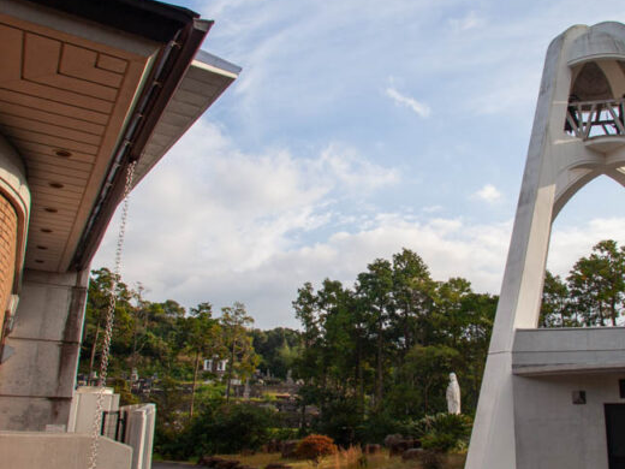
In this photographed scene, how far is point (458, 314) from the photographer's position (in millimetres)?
33712

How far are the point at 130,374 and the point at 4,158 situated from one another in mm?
34172

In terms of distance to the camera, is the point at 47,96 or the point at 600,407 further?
the point at 600,407

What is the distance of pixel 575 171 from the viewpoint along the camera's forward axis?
1668 cm

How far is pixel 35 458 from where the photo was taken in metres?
7.57

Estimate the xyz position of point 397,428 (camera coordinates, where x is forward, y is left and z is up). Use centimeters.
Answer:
(2318, -340, -763)

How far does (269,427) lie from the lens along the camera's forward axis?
31290 millimetres

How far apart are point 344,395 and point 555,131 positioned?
23699 mm

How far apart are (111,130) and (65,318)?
7.50 m

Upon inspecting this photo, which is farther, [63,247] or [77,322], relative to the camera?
[77,322]

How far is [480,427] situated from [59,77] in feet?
35.5

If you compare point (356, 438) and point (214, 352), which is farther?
point (214, 352)

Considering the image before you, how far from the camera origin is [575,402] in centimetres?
1221

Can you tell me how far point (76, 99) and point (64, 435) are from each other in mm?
4652

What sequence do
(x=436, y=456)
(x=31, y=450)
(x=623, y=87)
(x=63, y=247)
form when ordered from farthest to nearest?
(x=623, y=87) > (x=436, y=456) > (x=63, y=247) > (x=31, y=450)

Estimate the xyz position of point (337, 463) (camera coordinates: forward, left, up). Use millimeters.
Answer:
(19697, -891, -7565)

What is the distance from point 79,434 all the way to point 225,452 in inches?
920

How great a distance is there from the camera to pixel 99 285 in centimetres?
3275

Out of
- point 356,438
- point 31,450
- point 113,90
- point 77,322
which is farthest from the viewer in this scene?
point 356,438

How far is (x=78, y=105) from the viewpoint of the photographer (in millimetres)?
5013

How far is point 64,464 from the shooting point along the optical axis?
7.62 metres

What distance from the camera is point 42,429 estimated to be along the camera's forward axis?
1133 centimetres

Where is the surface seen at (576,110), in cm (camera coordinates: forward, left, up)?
(1912, -877, 412)
